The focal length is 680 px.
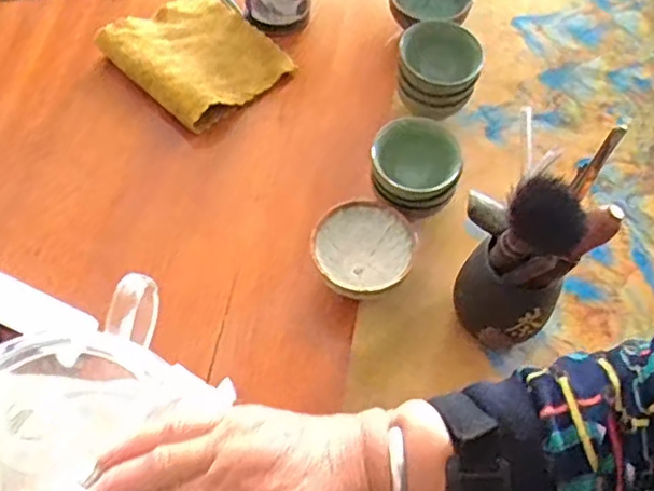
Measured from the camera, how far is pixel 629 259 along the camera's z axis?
642 millimetres

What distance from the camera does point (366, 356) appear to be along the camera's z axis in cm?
58.7

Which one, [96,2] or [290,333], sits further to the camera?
[96,2]

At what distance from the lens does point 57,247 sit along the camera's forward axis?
64.6 centimetres

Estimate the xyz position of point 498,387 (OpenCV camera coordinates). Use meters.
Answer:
(0.097, 0.081, 0.378)

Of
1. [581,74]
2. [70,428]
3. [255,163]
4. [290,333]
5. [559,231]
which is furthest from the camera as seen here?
[581,74]

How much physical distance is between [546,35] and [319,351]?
45.5 centimetres

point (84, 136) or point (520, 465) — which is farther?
point (84, 136)

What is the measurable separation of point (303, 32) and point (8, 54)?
0.32 meters

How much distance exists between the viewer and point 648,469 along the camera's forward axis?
1.122 feet

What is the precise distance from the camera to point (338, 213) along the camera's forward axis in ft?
2.00

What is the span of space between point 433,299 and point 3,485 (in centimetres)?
38.9

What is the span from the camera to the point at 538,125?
28.77 inches

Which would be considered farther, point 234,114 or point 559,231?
point 234,114

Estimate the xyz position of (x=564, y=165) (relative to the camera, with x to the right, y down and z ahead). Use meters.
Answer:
(0.239, -0.079, 0.696)

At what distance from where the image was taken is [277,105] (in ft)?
2.42

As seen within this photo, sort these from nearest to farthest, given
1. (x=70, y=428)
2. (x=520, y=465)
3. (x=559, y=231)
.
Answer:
(x=520, y=465) < (x=70, y=428) < (x=559, y=231)

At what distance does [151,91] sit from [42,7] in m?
0.18

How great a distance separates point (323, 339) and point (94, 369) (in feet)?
0.74

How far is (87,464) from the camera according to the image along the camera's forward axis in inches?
14.53

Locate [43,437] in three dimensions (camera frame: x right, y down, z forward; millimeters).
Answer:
(-163, 110, 384)

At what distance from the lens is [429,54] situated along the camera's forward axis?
68.2 cm

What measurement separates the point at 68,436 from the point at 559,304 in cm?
43.2
